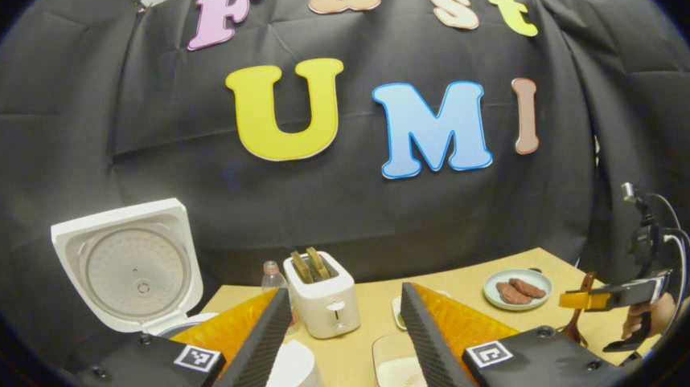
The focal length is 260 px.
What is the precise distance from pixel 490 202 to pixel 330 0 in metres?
0.991

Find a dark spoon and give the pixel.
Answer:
(571,327)

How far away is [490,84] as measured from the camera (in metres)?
0.714

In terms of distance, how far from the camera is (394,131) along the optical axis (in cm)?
74.7

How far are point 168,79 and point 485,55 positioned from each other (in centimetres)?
114.0

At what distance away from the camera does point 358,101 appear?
0.722 m

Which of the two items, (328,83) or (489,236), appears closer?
(328,83)

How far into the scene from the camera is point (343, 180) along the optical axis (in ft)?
2.509

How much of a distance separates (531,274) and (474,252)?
261 millimetres

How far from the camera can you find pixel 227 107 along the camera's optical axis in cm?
69.5

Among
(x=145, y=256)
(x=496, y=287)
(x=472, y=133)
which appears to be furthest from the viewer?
(x=472, y=133)

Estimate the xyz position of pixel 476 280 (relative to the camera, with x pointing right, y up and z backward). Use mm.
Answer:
(421, -325, -705)

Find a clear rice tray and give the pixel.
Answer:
[400, 372]

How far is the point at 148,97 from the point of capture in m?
0.662

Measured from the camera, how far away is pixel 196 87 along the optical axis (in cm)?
67.5

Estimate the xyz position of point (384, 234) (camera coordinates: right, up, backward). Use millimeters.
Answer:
(127, -152, -805)

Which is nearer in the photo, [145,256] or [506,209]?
[145,256]

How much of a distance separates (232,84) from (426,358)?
0.844 meters

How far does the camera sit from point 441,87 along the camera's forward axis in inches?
28.45
